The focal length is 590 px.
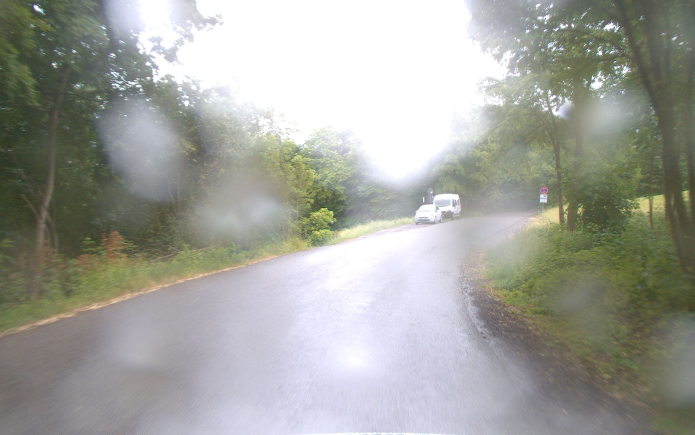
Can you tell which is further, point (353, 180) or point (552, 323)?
point (353, 180)

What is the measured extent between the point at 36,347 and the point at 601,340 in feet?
21.9

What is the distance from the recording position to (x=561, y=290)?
35.0 ft

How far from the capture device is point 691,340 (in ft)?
21.5

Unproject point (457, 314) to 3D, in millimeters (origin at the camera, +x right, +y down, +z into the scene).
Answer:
(1734, 1457, 9247)

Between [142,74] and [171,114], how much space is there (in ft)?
9.87

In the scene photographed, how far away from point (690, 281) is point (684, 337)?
126 cm

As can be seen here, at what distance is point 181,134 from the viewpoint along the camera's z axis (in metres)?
24.9

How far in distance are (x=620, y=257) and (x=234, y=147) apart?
1935 centimetres

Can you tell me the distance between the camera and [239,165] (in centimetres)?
2821

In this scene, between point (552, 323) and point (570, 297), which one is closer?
point (552, 323)

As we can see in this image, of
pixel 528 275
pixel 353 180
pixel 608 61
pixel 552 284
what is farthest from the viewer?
pixel 353 180

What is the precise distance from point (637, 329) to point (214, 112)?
2140 centimetres

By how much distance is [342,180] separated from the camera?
257 ft

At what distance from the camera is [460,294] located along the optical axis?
11341 millimetres

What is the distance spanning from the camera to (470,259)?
60.2 feet

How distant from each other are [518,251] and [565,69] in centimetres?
714

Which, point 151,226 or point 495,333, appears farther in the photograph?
point 151,226

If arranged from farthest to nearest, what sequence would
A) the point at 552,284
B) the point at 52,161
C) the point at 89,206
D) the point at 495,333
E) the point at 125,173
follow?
1. the point at 89,206
2. the point at 125,173
3. the point at 52,161
4. the point at 552,284
5. the point at 495,333

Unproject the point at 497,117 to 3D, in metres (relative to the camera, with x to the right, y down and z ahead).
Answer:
(5.55, -3.52, 21.69)

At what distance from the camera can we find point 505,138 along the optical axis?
22254 millimetres

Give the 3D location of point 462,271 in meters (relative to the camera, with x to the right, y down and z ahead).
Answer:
(3.00, 1.35, 15.31)

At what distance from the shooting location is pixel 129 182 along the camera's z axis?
26.8m
